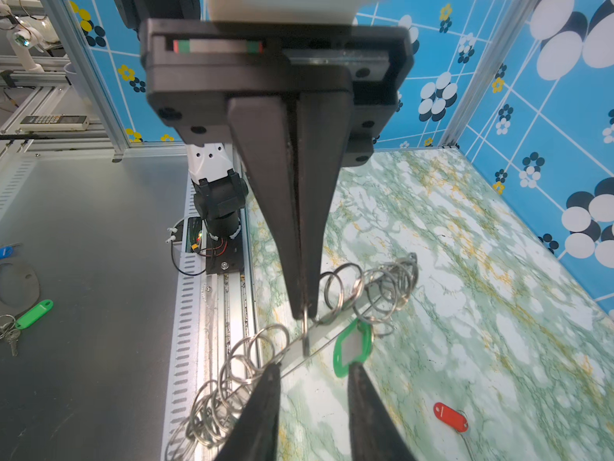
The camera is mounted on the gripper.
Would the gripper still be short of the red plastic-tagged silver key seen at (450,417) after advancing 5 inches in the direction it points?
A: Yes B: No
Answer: A: Yes
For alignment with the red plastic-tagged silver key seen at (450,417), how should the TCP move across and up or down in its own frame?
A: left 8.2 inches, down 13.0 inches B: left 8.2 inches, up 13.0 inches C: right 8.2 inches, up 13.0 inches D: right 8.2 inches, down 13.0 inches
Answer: D: right 8.2 inches, down 13.0 inches
